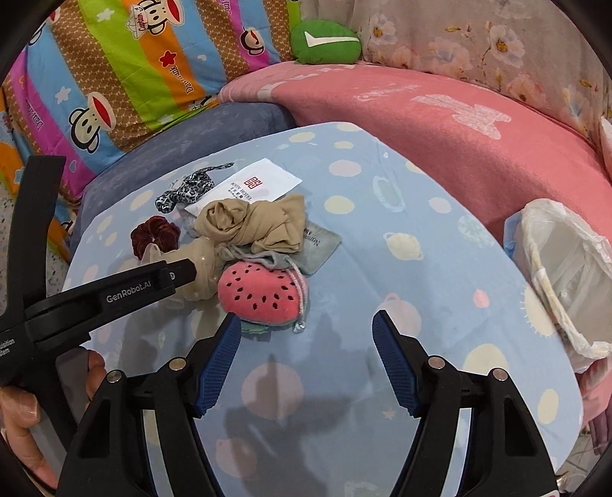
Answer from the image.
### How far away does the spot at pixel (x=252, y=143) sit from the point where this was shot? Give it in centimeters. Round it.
Its depth is about 42 cm.

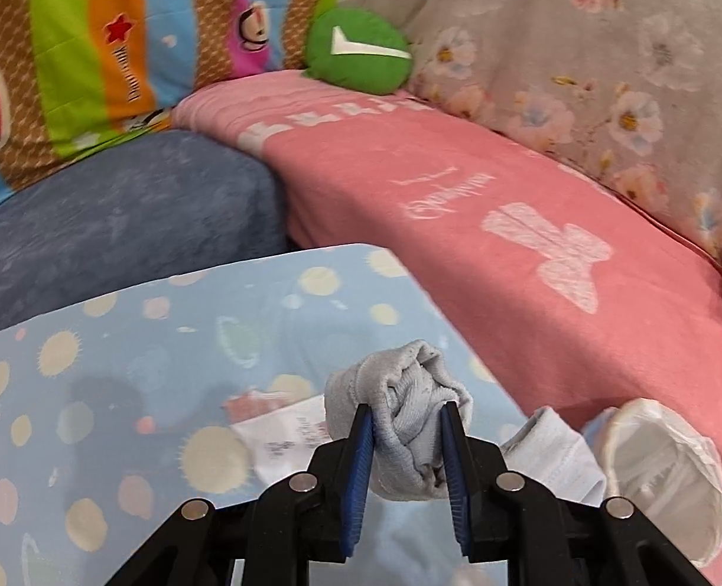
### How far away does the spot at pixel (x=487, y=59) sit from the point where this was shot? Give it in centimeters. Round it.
Its depth is about 86 cm.

